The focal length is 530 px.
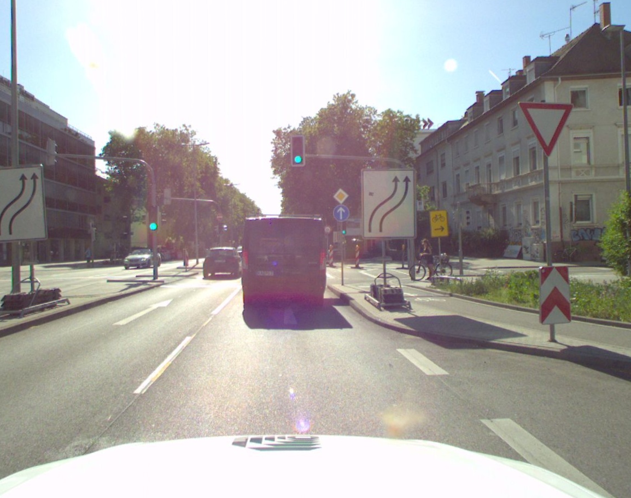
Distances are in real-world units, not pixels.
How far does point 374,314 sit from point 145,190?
6253 centimetres

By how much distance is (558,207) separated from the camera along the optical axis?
34.9m

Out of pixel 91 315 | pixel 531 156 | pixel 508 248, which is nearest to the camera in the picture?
pixel 91 315

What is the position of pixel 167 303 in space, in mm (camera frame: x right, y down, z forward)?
(-3904, 1382, 13459)

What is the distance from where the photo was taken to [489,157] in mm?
44704

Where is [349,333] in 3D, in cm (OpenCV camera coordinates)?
(50, 137, 883)

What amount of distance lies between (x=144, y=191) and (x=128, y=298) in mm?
56449

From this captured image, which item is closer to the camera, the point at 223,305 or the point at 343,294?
the point at 223,305

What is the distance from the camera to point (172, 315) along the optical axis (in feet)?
36.3

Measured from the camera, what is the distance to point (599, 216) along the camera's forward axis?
3496 cm

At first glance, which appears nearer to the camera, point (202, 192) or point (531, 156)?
point (531, 156)

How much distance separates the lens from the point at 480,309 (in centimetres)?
1205

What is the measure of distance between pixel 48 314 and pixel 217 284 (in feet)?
34.3

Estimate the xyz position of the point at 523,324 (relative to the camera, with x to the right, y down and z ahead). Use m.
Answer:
(3.61, 1.30, 9.81)

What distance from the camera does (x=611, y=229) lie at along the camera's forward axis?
68.8 feet

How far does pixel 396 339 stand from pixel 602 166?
32.0m

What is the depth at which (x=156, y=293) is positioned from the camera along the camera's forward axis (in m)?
16.4

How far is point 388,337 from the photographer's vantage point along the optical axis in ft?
28.1

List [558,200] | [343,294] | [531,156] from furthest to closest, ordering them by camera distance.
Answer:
[531,156], [558,200], [343,294]

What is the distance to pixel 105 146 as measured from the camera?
7379 cm

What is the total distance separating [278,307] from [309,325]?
2908mm

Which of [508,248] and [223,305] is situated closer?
[223,305]

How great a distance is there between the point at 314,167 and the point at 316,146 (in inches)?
111
